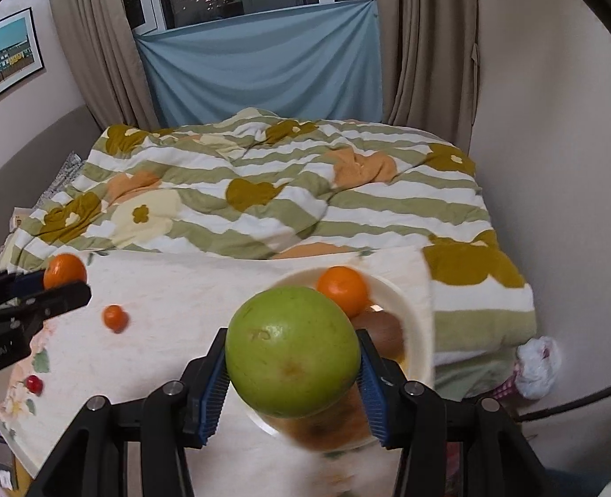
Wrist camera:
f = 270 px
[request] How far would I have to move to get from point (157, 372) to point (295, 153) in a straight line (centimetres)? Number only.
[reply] 84.4
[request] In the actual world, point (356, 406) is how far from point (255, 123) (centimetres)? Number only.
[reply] 116.5
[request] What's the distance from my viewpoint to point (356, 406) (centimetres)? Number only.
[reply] 16.3
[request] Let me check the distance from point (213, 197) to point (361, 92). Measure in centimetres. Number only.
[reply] 101.7
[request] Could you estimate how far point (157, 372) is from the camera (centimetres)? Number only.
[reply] 26.4
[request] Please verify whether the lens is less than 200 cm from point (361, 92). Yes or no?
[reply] yes
